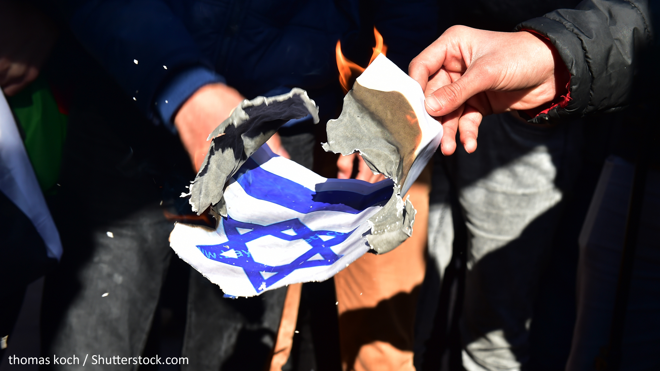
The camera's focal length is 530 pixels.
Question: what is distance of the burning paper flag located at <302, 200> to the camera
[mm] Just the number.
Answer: 505

